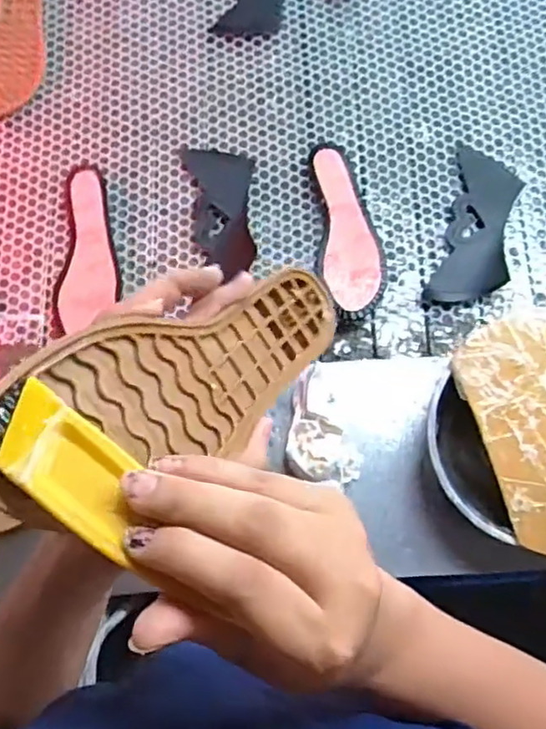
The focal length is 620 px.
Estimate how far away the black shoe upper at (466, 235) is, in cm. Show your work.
Edges: (483, 153), (446, 305)
Actual size ~ 19.6 cm
Apparent size = sqrt((483 - 446)**2 + (305 - 153)**2) = 156 px
Distance = focal length * actual size / apparent size = 620 * 19.6 / 156 = 77.9 cm
